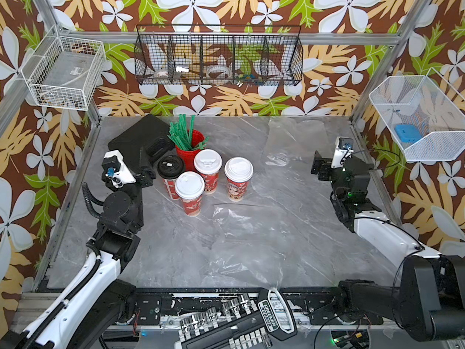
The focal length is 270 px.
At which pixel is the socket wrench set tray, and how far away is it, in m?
(240, 324), 0.727 m
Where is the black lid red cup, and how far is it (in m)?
(169, 166), 0.849 m
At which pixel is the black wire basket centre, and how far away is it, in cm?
(239, 54), 97.7 cm
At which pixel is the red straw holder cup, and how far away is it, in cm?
(197, 136), 98.8 cm
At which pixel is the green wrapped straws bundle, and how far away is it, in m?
(182, 136), 0.970 m
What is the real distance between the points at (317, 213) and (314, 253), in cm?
14.7
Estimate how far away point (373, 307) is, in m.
0.57
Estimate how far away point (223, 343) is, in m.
0.70
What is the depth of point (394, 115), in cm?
99.9
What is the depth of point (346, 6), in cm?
88.0
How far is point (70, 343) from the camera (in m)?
0.46
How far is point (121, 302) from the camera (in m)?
0.64
